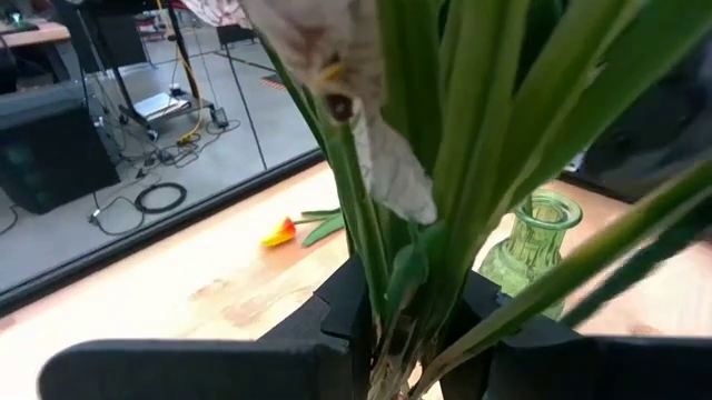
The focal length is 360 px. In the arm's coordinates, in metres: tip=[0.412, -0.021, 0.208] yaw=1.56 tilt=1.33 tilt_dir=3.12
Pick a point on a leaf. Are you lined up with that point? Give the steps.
Leaf: pixel (332, 226)
Spot straight below the gripper: below the picture
Offset right in the picture ≈ -0.041 m
Offset up in the picture ≈ 0.291 m
Picture right, in the arm's axes = (cos(yaw), sin(yaw)) = (cos(1.56), sin(1.56)) = (0.011, 1.000)
Picture up, in the arm's axes = (-sin(yaw), cos(yaw)) = (-1.000, 0.011)
Move = offset right × picture right + offset up × picture up = -0.041 × (0.011, 1.000) + 0.291 × (-1.000, 0.011) = (-0.291, -0.038) m
New position = tip + move = (0.412, -0.021) + (-0.291, -0.038) = (0.121, -0.059) m
Distance to move = √((-0.291)² + (-0.038)²) = 0.293 m
Lined up (within 0.02 m)? 0.293 ≥ 0.02, so no
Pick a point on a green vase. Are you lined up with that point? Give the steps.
Green vase: pixel (520, 259)
Spot straight below the gripper: below the picture
Offset right in the picture ≈ 0.123 m
Offset up in the picture ≈ 0.137 m
Picture right, in the arm's axes = (cos(yaw), sin(yaw)) = (cos(1.56), sin(1.56)) = (0.011, 1.000)
Picture up, in the arm's axes = (-sin(yaw), cos(yaw)) = (-1.000, 0.011)
Move = offset right × picture right + offset up × picture up = 0.123 × (0.011, 1.000) + 0.137 × (-1.000, 0.011) = (-0.136, 0.125) m
New position = tip + move = (0.412, -0.021) + (-0.136, 0.125) = (0.276, 0.104) m
Distance to move = √((-0.136)² + 0.125²) = 0.185 m
Lined up (within 0.02 m)? 0.185 ≥ 0.02, so no
